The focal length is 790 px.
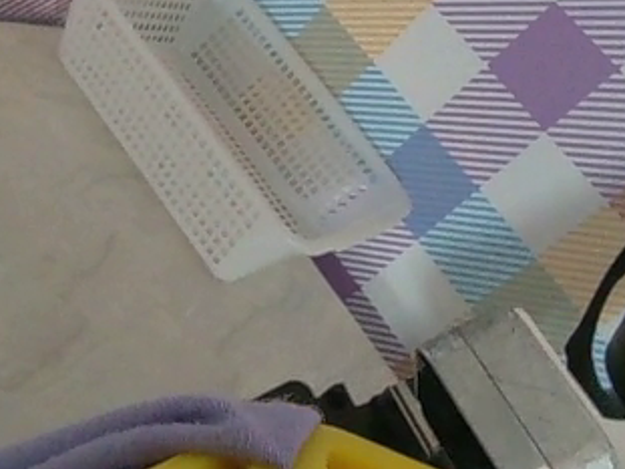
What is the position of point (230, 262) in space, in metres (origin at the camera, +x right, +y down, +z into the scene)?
(-0.070, 0.023, 0.668)

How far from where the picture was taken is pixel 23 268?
0.55 meters

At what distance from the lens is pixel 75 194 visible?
62.9cm

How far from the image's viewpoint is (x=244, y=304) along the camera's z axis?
2.277ft

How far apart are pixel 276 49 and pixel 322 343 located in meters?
0.33

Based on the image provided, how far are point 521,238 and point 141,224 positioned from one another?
1.227ft

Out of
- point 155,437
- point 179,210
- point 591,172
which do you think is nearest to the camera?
point 155,437

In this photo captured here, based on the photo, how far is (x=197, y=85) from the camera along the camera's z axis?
868mm

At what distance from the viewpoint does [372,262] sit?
2.867ft

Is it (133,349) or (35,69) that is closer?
(133,349)

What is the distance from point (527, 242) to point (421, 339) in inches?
6.22

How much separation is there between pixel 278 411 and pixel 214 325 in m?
0.57

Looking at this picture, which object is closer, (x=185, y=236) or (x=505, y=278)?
(x=185, y=236)

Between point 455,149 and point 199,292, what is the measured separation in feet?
1.02

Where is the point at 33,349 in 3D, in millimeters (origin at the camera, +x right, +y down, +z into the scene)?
(-180, 73, 509)

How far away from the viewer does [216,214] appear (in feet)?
2.13

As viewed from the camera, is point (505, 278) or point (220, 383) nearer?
point (220, 383)

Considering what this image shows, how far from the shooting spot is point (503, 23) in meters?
0.77

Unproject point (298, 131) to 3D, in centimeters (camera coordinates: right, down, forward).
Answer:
(-1.6, -11.2, 85.4)

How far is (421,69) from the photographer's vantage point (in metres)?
0.81

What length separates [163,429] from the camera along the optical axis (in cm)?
8.7

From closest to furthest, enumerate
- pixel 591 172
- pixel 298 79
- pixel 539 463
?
pixel 539 463, pixel 591 172, pixel 298 79

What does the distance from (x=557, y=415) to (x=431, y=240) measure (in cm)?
67.8
